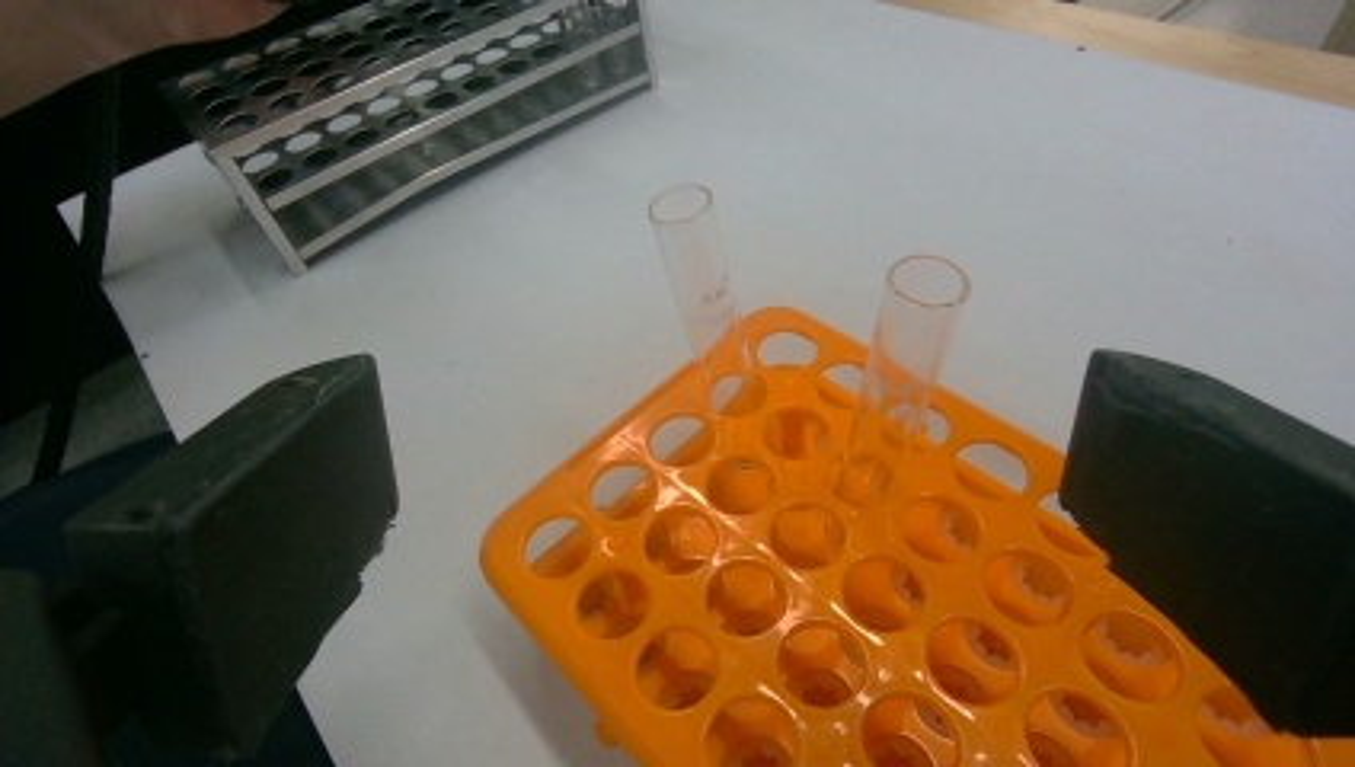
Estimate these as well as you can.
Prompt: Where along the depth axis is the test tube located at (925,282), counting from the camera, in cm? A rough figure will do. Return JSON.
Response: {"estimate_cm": 13}

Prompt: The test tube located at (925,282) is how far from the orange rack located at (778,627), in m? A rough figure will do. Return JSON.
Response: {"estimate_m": 0.08}

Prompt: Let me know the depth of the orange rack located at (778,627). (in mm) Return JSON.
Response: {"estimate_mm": 156}

